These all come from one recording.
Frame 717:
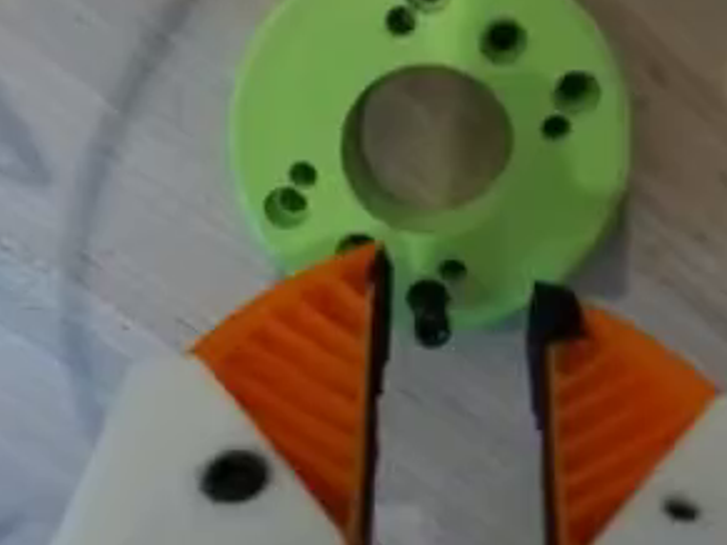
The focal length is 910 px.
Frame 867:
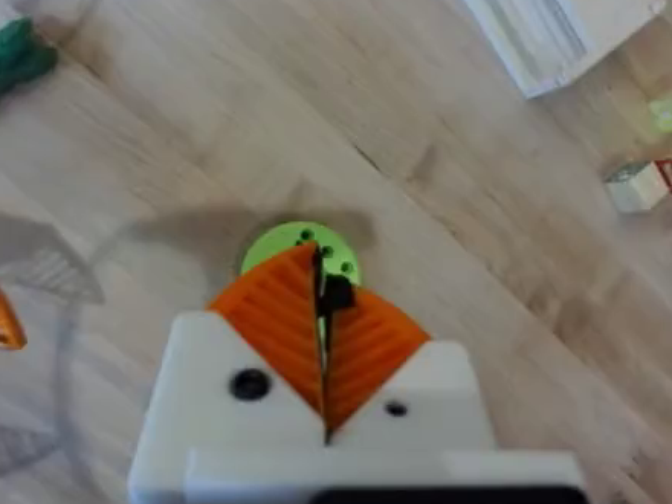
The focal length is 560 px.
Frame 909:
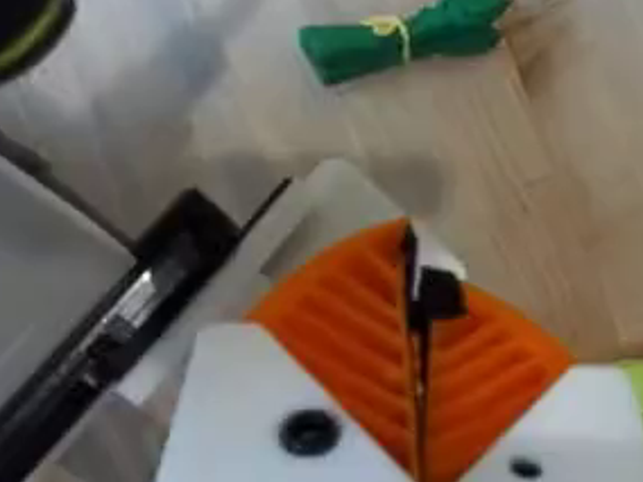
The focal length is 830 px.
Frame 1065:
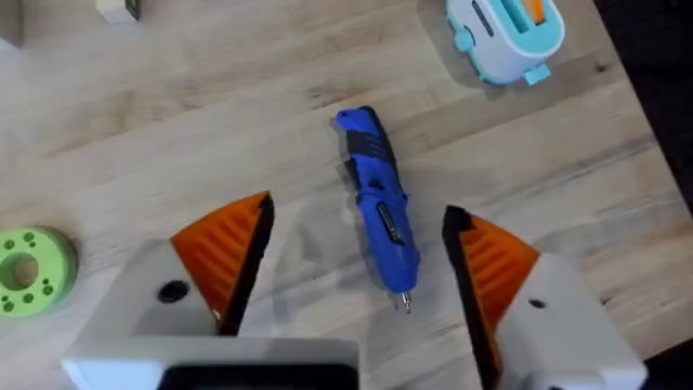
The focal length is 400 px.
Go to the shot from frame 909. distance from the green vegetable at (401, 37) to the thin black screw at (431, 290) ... 239 mm.
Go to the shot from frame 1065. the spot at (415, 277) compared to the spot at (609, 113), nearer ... The spot at (415, 277).
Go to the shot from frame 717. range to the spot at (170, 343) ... 242 mm.
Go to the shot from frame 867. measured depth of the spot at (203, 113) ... 396 mm.
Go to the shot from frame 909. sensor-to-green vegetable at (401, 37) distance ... 389 mm.
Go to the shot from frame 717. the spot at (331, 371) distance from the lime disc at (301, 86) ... 64 mm.
